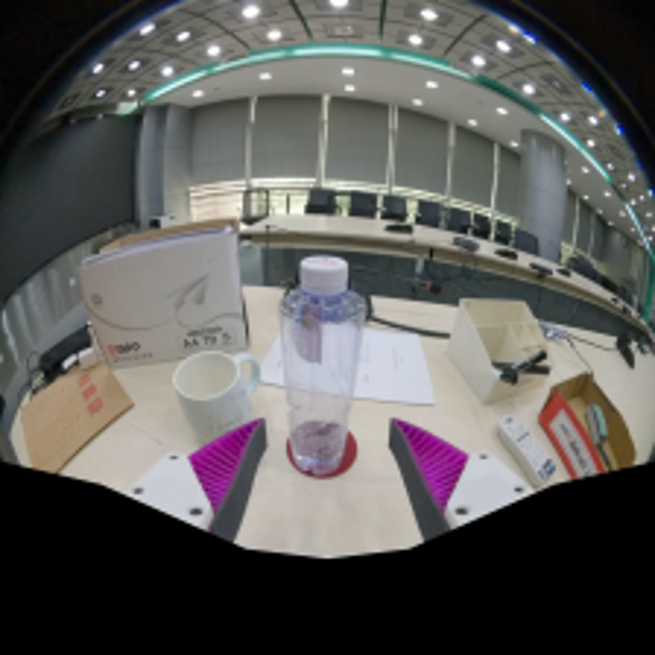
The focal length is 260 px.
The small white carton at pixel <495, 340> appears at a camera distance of 429 mm.
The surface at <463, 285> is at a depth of 2071 mm.
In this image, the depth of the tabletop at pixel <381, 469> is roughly 276 mm.
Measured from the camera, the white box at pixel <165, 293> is 346 mm away.
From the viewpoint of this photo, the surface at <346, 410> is 212 mm away.
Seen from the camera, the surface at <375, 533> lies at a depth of 200 mm.
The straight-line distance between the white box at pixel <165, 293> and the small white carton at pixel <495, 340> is 605 mm.
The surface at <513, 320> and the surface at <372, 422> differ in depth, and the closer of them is the surface at <372, 422>.
